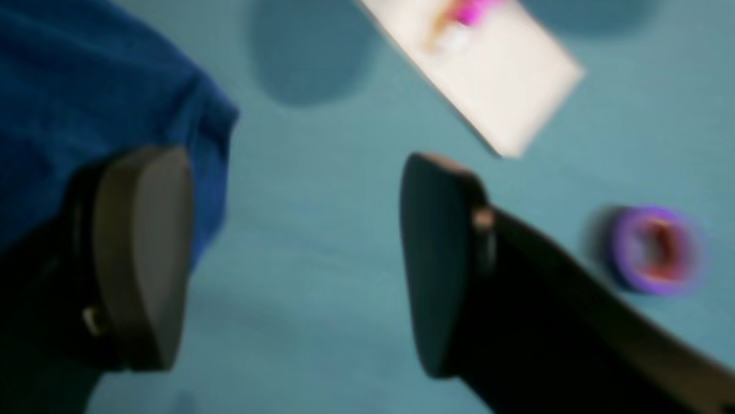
**Question:** Which is at less depth: the point at (x=346, y=331) or the point at (x=654, y=53)?
A) the point at (x=654, y=53) B) the point at (x=346, y=331)
**Answer:** B)

